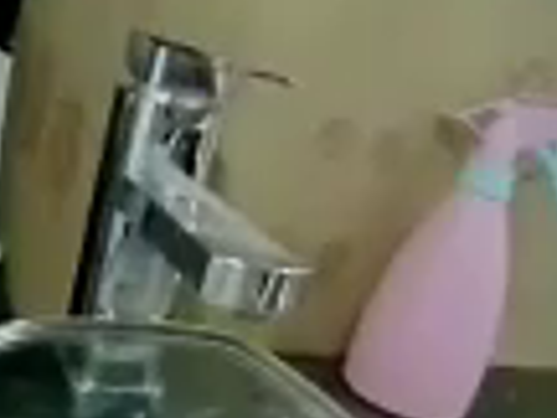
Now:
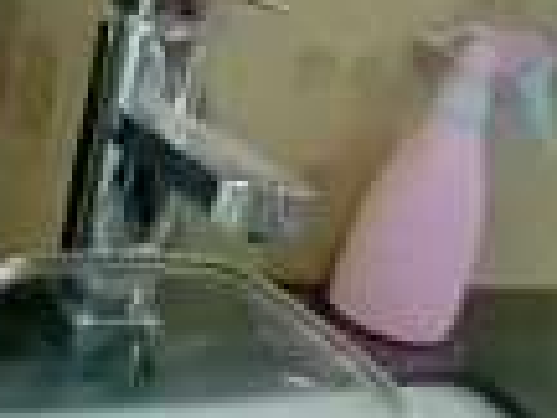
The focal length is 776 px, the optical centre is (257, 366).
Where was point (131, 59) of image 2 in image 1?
[142, 128]
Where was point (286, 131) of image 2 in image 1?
[305, 203]
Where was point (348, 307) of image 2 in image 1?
[361, 383]
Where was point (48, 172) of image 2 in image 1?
[67, 234]
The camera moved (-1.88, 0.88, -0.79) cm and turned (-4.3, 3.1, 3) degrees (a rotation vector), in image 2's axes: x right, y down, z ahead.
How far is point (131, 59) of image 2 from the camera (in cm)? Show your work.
In image 1: (142, 128)
Lens distortion: too large to triangulate
Depth ~ 32.9 cm
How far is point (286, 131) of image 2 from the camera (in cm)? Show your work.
In image 1: (305, 203)
Lens distortion: small
Without the rotation = (305, 203) rotated by (4.3, -3.1, -3) degrees = (253, 140)
Disparity in x = 253 - 286 = -33 px
Pixels from centre = 253 - 257 = -4 px
Depth = (focal length * move right - pixels from centre * move ahead) / disparity = (776 * (-1.88) - (-4) * (-0.79)) / (-33) = (-1458.88 - 3.16) / (-33) = -1462.04 / (-33) = 44.3 cm
